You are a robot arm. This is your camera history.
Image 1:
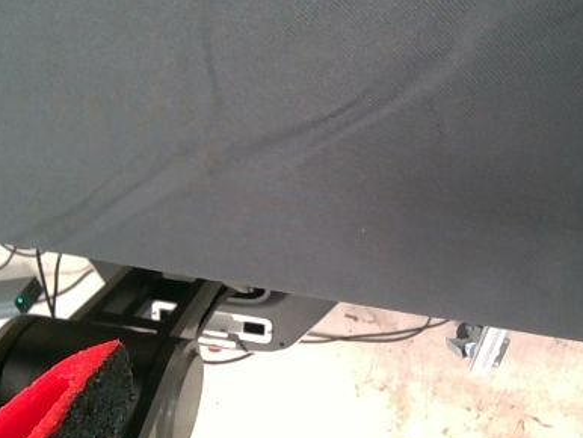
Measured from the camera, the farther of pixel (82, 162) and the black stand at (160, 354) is the black stand at (160, 354).
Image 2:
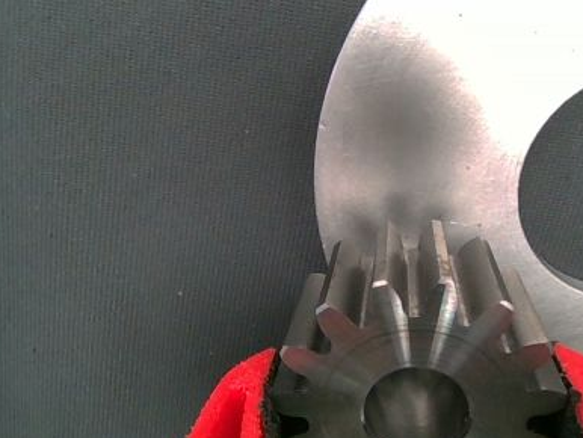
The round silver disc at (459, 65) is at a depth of 0.11 m.
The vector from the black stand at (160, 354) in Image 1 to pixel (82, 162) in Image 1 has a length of 0.14 m.
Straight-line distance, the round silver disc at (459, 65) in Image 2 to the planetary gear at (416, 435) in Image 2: 0.07 m.
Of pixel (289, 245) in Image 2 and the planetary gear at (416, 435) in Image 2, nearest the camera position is the planetary gear at (416, 435) in Image 2.
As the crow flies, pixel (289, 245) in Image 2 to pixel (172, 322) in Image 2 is 0.04 m.
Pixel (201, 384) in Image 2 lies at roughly 0.15 m from the camera.
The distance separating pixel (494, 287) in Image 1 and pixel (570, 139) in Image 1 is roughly 0.07 m.
